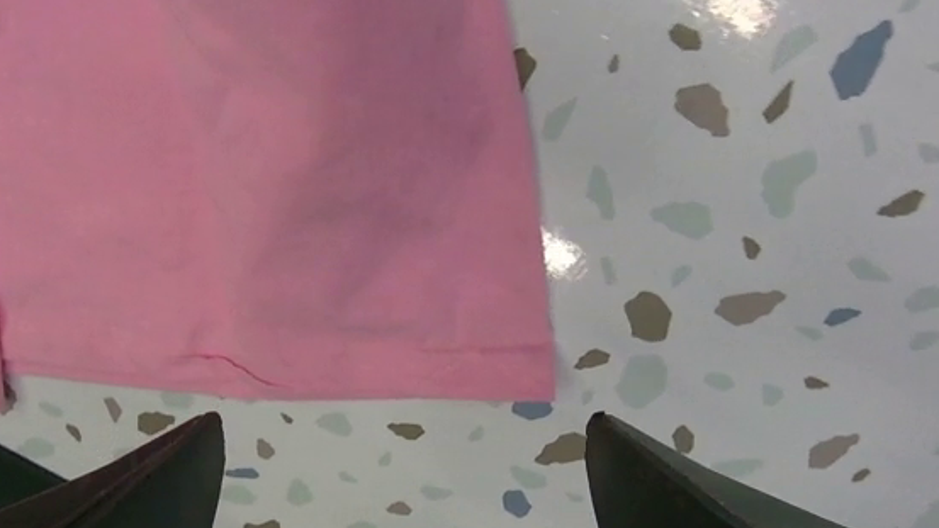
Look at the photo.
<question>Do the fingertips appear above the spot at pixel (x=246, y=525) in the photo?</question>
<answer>yes</answer>
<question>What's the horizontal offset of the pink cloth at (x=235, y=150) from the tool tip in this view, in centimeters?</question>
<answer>left by 6.1 cm</answer>
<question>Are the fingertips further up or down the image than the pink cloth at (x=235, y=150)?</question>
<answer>down</answer>
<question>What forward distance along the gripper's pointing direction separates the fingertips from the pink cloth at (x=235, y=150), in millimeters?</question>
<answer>~123 mm</answer>
